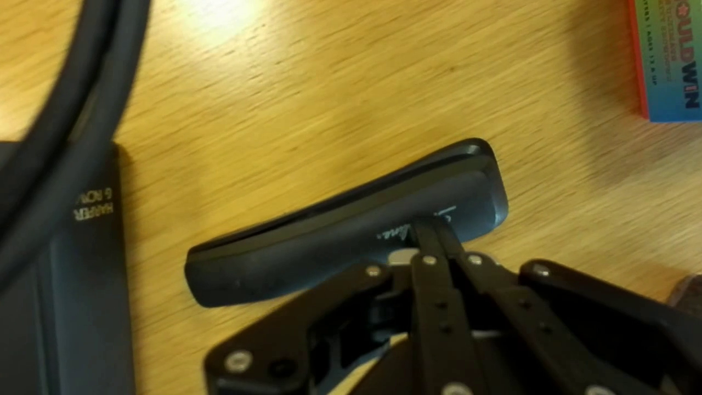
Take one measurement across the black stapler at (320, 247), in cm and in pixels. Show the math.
True size ≈ 15.4 cm
Opposite edges: (195, 298), (500, 176)
Apparent size = √((500 − 195)² + (298 − 176)²) = 328 px
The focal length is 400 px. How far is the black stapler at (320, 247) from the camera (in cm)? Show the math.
Distance from the camera = focal length × true size / apparent size = 400 × 15.4 / 328 = 18.8 cm
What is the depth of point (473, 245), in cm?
23.0
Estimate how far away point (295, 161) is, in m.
0.22
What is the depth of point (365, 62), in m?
0.21
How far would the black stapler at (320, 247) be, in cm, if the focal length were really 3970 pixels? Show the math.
Distance from the camera = focal length × true size / apparent size = 3970 × 15.4 / 328 = 186.4 cm
